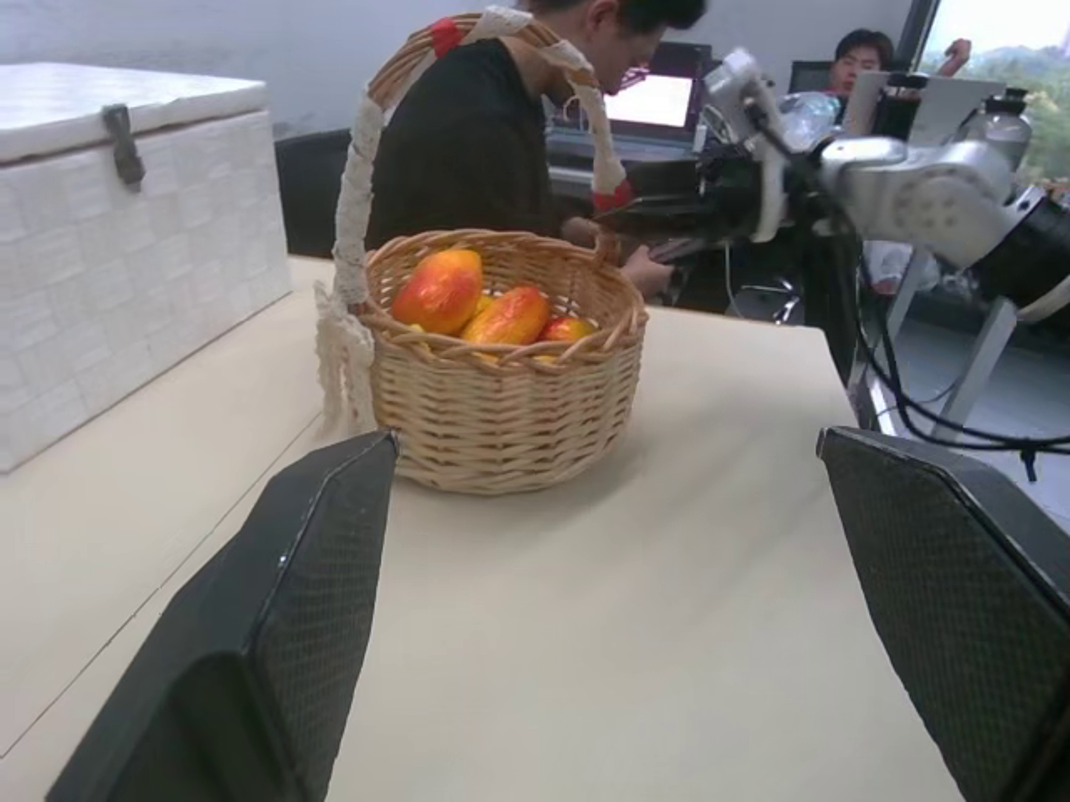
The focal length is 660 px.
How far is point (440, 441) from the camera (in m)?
0.357
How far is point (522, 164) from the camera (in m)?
0.868
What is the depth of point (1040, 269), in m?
0.360
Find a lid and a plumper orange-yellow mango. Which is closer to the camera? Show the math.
Lid: pixel (50, 124), depth: about 37.6 cm
Plumper orange-yellow mango: pixel (440, 296), depth: about 42.7 cm
Comparison: 37.6 < 42.7
Answer: lid
